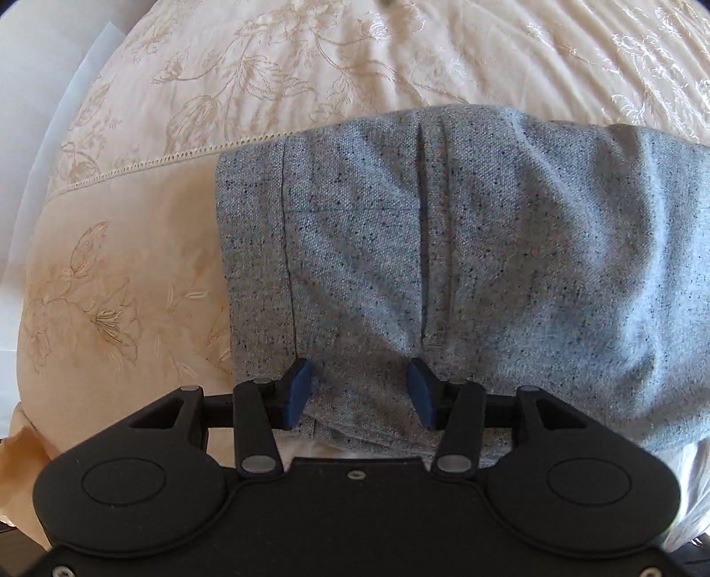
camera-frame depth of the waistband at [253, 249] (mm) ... 150
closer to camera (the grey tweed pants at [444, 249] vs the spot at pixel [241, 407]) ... spot at pixel [241, 407]
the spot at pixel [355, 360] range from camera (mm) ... 149
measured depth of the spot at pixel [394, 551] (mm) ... 39
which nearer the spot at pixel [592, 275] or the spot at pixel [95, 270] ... spot at pixel [592, 275]
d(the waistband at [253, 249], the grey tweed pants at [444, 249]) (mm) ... 87
